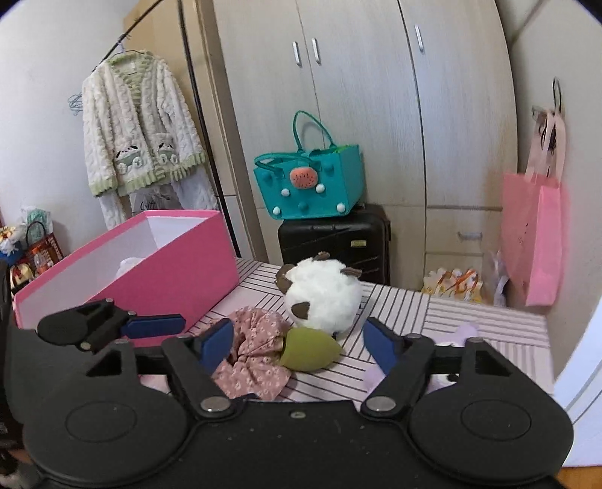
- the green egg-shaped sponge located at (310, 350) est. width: 5 cm
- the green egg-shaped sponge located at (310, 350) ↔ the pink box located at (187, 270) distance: 17 cm
